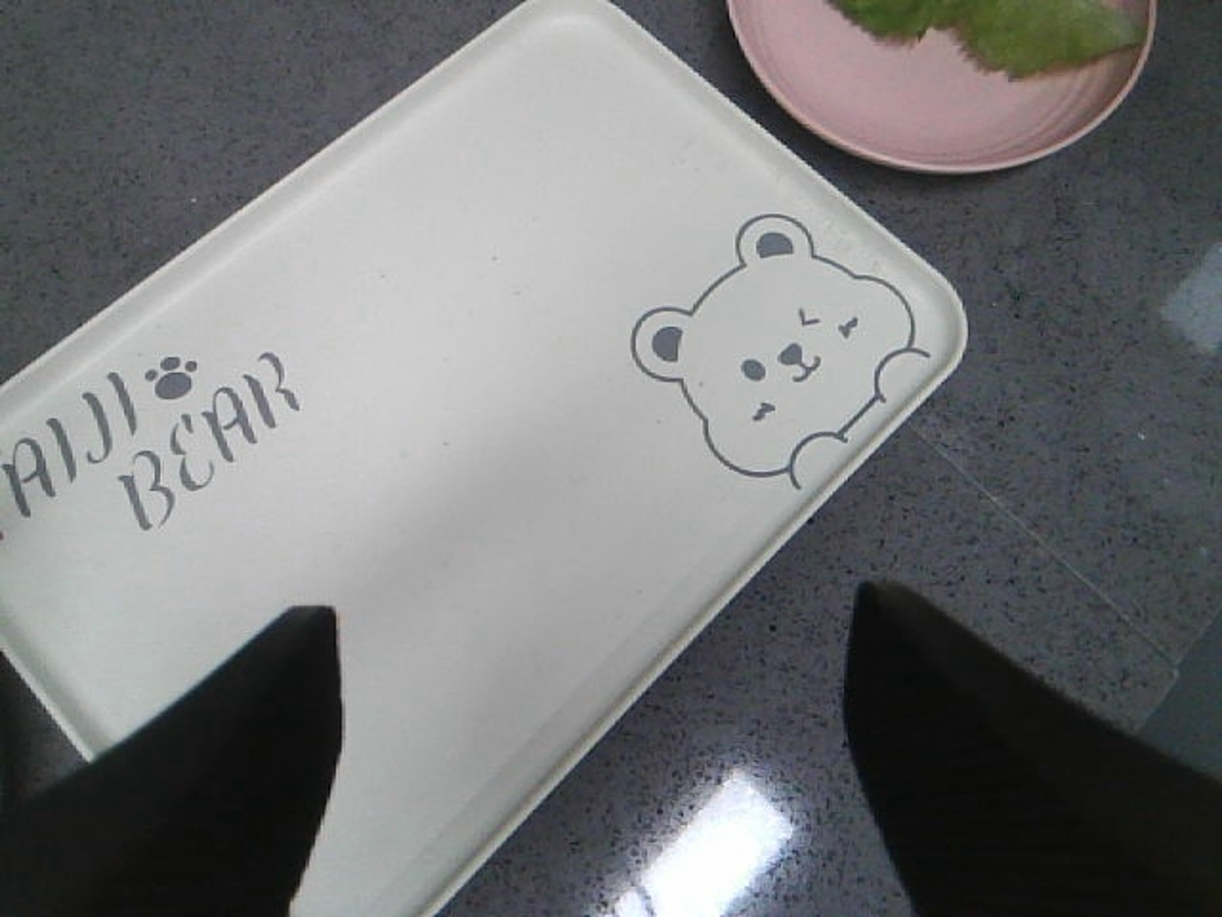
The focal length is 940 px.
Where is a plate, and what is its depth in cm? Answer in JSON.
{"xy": [913, 106], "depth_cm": 45.7}
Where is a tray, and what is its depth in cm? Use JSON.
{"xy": [520, 373], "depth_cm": 40.8}
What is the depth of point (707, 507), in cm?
39.0
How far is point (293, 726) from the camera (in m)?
0.102
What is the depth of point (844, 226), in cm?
43.3
